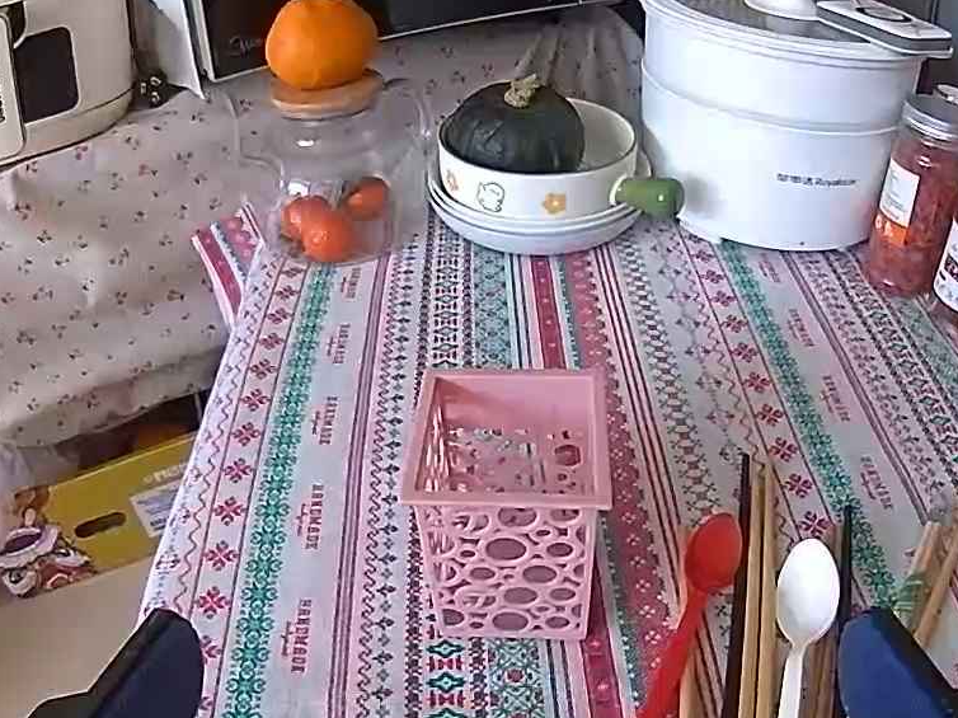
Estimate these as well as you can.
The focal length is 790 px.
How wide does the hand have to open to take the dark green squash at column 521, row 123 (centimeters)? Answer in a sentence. Width-wise, the dark green squash at column 521, row 123 comes in at 10.1 centimeters.
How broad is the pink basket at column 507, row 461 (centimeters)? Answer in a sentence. The true width of the pink basket at column 507, row 461 is 7.3 centimeters.
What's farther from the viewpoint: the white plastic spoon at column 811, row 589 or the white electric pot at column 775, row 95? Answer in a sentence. Depth comparison of the white plastic spoon at column 811, row 589 and the white electric pot at column 775, row 95: the farther is the white electric pot.
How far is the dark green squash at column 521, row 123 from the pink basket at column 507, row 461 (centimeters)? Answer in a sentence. The vector from the dark green squash at column 521, row 123 to the pink basket at column 507, row 461 has a length of 28.0 centimeters.
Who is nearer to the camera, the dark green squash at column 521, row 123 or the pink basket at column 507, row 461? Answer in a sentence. Of the two, the dark green squash at column 521, row 123 and the pink basket at column 507, row 461, the one nearest the camera is the pink basket.
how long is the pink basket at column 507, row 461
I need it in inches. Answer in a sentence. Measured along its longest side, the pink basket at column 507, row 461 is about 4.6 inches.
